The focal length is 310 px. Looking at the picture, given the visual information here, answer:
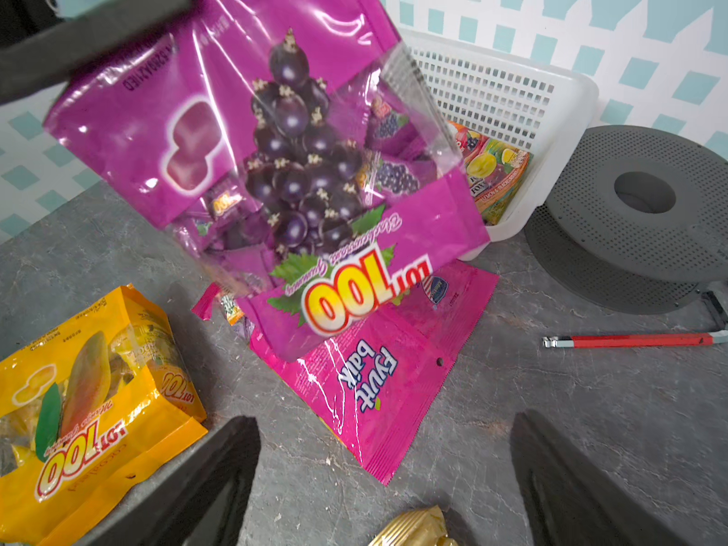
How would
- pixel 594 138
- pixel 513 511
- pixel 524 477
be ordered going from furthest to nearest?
pixel 594 138
pixel 513 511
pixel 524 477

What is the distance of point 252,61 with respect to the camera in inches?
5.05

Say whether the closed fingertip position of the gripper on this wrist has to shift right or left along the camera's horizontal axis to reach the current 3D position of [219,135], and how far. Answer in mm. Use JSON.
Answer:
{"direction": "left", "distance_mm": 71}

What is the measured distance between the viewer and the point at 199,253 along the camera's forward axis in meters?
0.159

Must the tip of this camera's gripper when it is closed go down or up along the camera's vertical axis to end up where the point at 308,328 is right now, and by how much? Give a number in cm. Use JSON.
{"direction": "up", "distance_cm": 2.0}

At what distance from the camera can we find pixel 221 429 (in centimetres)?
9.0

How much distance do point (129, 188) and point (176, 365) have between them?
0.216 meters

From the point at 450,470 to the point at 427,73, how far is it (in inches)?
18.97

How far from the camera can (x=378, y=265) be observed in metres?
0.164

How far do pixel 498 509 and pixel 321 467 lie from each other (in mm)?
152

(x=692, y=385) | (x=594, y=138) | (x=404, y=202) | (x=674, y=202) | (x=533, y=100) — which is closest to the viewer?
(x=404, y=202)

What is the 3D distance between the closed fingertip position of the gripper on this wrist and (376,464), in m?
0.202

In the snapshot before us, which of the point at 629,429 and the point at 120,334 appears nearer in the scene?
the point at 629,429

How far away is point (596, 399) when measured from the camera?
10.74 inches

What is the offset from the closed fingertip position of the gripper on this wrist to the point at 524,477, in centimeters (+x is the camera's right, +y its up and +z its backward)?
(3.9, -0.6, 1.1)

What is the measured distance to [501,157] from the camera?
40.4 centimetres

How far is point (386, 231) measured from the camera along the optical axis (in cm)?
15.8

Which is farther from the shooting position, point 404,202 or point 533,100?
point 533,100

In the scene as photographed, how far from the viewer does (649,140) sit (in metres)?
0.329

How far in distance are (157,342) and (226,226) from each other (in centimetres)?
22.4

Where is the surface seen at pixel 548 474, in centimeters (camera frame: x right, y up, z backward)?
(4.6, -4.6, -7.4)

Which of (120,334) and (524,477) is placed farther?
(120,334)

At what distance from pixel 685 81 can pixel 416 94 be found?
434 mm

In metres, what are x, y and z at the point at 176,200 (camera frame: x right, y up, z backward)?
(-0.087, 0.032, -0.149)

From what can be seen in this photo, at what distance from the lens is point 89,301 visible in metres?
0.412

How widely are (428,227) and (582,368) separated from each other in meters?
0.247

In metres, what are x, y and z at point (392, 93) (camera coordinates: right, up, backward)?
(0.013, 0.076, -0.136)
